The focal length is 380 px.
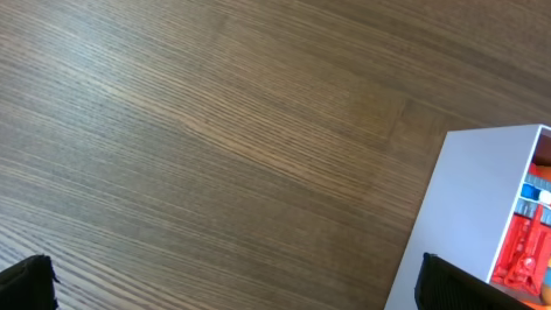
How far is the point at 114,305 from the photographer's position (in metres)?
0.288

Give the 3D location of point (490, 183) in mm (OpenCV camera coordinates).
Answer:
(137, 18, 256)

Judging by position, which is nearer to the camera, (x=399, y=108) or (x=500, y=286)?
(x=500, y=286)

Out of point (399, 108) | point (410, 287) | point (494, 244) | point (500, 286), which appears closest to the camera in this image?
point (494, 244)

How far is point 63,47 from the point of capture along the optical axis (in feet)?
0.922

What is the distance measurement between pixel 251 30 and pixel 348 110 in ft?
0.336

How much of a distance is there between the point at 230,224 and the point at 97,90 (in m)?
0.150

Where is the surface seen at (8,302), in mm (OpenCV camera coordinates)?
(-55, 30, 73)

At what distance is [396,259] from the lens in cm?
32.4

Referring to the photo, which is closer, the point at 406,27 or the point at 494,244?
the point at 494,244

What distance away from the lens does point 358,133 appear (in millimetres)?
319

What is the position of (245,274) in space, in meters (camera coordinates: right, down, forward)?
(-0.024, 0.095, 0.304)

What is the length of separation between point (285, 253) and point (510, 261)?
15.3cm

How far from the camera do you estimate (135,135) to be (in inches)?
11.42

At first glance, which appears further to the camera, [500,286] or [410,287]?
[410,287]

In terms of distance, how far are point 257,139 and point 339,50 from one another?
0.329 feet

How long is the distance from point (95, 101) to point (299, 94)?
0.163 metres

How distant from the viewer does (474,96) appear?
0.335 m

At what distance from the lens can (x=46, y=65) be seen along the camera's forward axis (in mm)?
279

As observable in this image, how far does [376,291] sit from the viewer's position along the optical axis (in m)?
0.321

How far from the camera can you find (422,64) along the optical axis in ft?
1.076

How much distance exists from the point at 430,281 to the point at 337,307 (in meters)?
0.241

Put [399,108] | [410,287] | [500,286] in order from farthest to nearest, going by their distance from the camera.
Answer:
[399,108] → [410,287] → [500,286]
